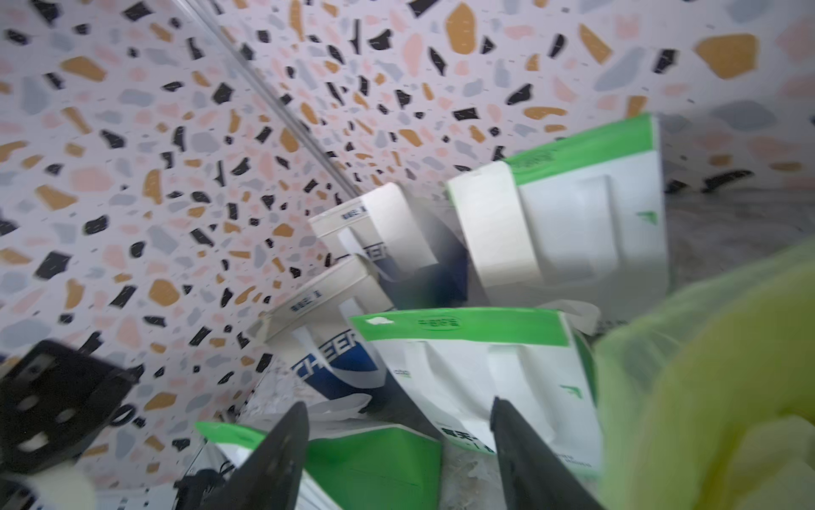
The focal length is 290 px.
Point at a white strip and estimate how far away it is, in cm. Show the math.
Position in the image: (482, 190)
Edges: (476, 170), (513, 283)
Apparent size = √((513 − 476)² + (283 − 170)²) = 119 px
True size ≈ 13.5 cm
Distance = focal length × true size ÷ apparent size = 290 × 13.5 ÷ 119 = 32.9 cm
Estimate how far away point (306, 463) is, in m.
0.244
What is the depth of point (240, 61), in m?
0.732
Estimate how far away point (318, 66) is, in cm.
64.5
